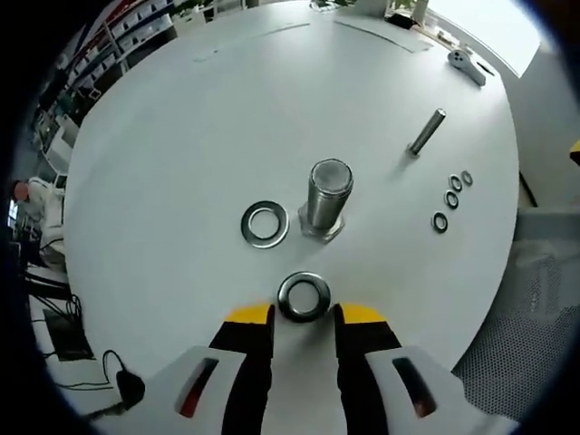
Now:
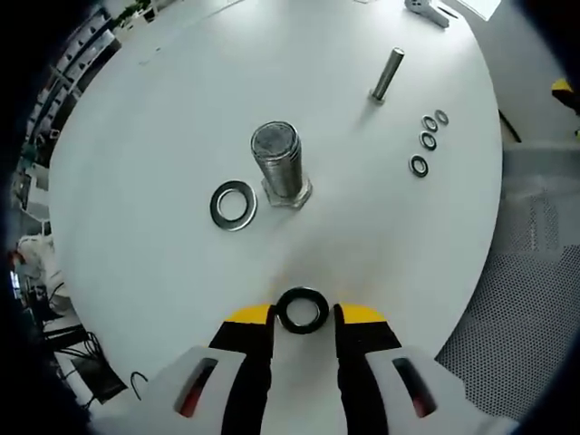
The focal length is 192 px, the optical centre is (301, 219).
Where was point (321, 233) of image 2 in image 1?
[342, 268]
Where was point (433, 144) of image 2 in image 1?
[455, 203]
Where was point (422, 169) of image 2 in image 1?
[442, 226]
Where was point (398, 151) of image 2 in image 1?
[423, 205]
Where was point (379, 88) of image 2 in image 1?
[417, 143]
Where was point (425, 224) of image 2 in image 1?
[435, 276]
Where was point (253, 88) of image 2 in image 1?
[303, 117]
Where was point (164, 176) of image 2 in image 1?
[201, 177]
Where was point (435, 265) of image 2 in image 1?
[437, 315]
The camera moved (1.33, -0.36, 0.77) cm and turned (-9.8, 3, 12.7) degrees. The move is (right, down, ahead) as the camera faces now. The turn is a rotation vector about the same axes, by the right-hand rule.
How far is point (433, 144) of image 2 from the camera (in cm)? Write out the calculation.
Match in image 1: (455, 203)
Lens distortion: too large to triangulate
Depth by eye ≈ 13.8 cm
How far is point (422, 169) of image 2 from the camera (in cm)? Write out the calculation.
Match in image 1: (442, 226)
Lens distortion: too large to triangulate
Depth by eye ≈ 13.5 cm
